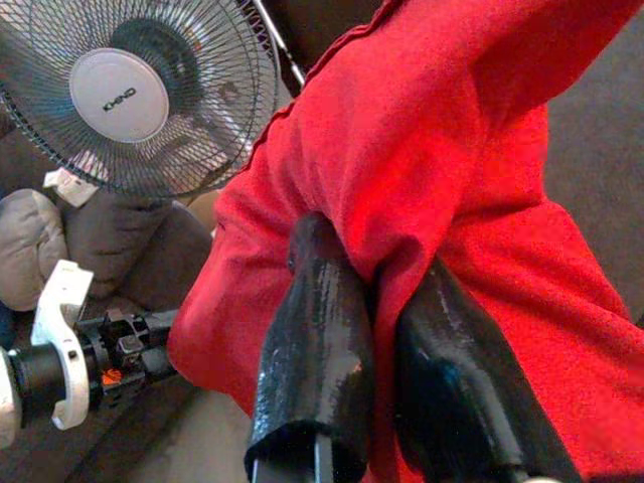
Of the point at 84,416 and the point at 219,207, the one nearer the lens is the point at 219,207.
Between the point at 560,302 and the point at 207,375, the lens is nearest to the point at 560,302.
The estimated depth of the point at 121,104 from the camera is 42.4 centimeters.
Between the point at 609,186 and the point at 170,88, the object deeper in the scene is the point at 170,88.
